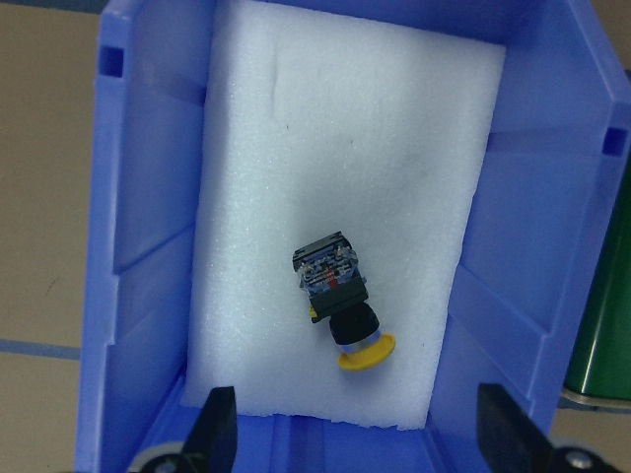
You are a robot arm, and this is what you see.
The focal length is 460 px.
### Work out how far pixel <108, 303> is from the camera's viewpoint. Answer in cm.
18.3 cm

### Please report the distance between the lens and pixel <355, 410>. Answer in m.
0.312 m

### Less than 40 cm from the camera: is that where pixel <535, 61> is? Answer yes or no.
Yes

